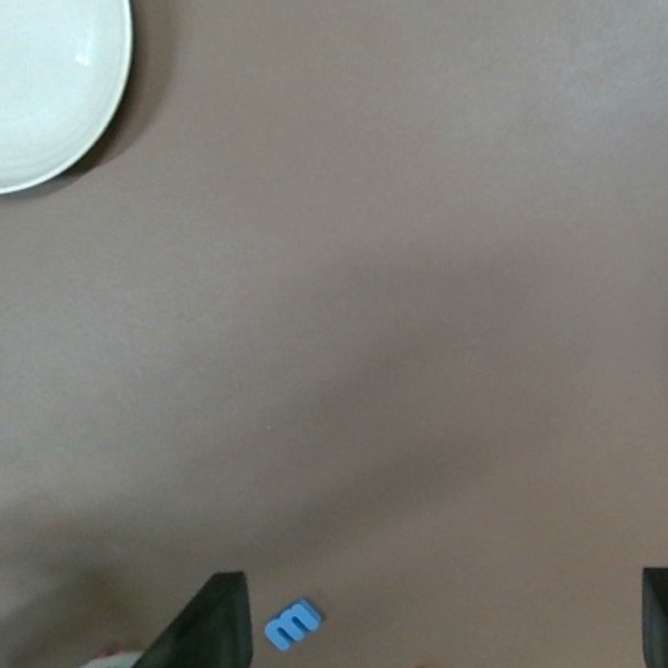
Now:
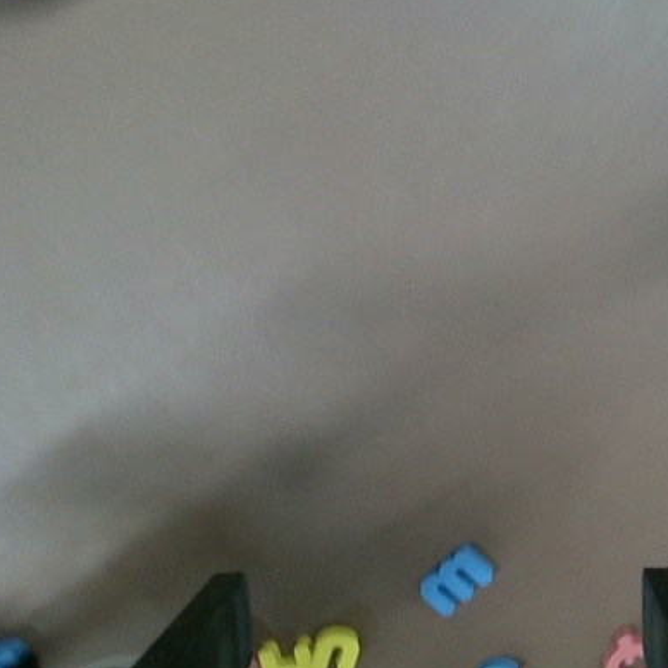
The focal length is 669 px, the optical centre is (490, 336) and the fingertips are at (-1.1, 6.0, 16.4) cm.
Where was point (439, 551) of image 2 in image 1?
[281, 603]
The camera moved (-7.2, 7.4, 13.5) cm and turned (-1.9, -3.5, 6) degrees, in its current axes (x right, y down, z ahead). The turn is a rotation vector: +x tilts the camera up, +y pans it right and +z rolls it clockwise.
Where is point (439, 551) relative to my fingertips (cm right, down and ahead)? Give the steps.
Match in image 1: (281, 603)
Lens distortion: small
Without the rotation = (281, 603) rotated by (1.9, 3.5, -6) degrees = (354, 591)
Parallax in x = 354 − 439 = -85 px
Pixels from centre = 354 − 490 = -136 px
Depth = (focal length × move right − pixels from centre × move ahead) / parallax = (669 × (-7.2) − (-136) × 13.5) / (-85) = (-4816.8 − (-1836)) / (-85) = -2980.8 / (-85) = 35.1 cm
Right of the camera = (x − centre x) × depth / focal length = (439 − 490) × 35.1 / 669 = -2.7 cm
Down from the camera = (y − centre y) × depth / focal length = (551 − 336) × 35.1 / 669 = 11.3 cm
From the fingertips = (right, down, depth) − fingertips = (-2.7, 11.3, 35.1) − (-1.1, 6.0, 16.4) = (-1.6, 5.3, 18.7) cm
Between the fingers? no
